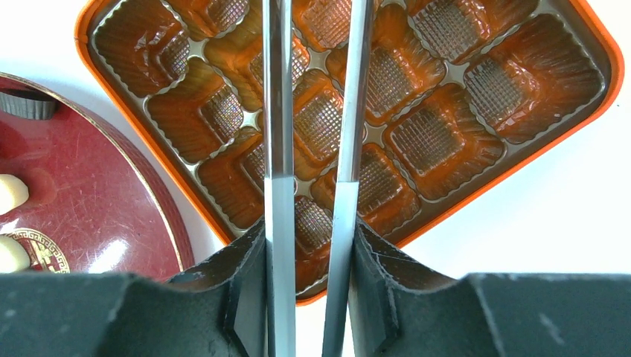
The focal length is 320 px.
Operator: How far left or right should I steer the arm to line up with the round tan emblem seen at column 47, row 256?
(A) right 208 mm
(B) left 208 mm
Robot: B
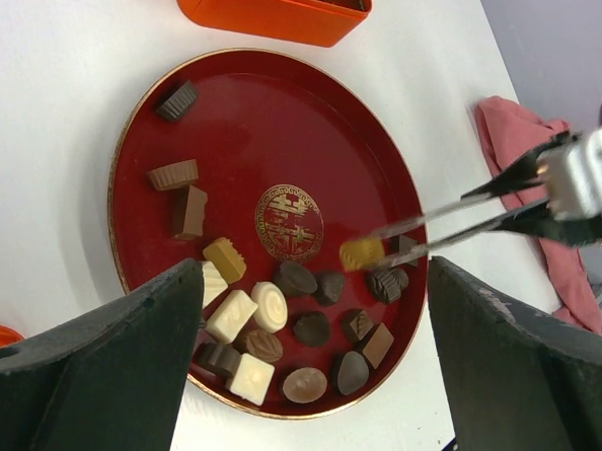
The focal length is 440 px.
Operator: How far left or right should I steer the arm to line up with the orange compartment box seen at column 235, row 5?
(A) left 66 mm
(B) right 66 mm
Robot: A
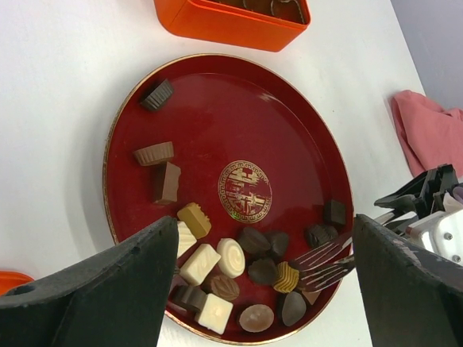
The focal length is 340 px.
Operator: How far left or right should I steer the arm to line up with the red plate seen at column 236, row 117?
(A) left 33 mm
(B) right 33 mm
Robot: A
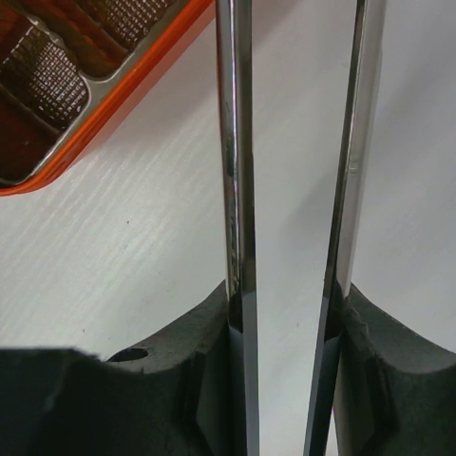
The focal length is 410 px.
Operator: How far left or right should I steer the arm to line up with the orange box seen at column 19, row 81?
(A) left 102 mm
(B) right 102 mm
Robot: A
